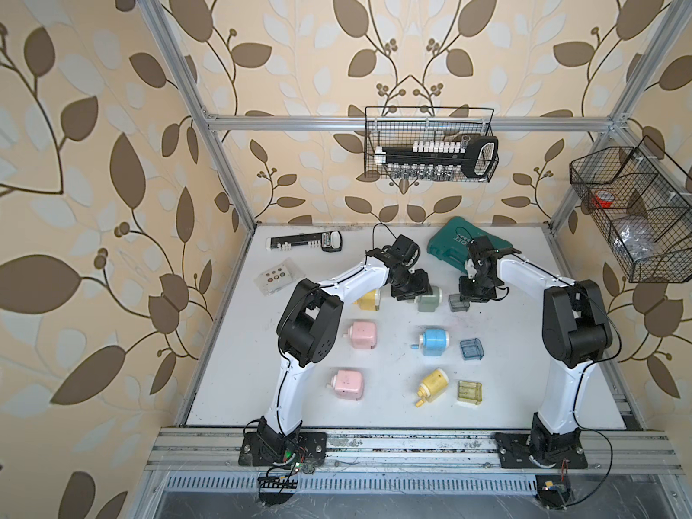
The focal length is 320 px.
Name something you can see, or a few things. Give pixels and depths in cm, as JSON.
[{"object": "blue pencil sharpener", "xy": [432, 341], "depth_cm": 85.0}, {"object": "clear grey sharpener tray", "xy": [456, 305], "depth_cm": 100.0}, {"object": "green pencil sharpener", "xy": [427, 303], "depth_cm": 95.6}, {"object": "blue clear sharpener tray", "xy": [472, 349], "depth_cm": 92.0}, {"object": "black socket rail in basket", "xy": [476, 156], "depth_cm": 85.0}, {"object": "yellow clear tray front row", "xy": [468, 392], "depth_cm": 84.5}]
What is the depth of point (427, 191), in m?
1.138
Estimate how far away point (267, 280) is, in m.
1.029
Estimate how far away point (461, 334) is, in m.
0.957
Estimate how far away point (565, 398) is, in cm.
59.3
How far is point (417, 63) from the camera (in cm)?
82.2
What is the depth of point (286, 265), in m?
1.084
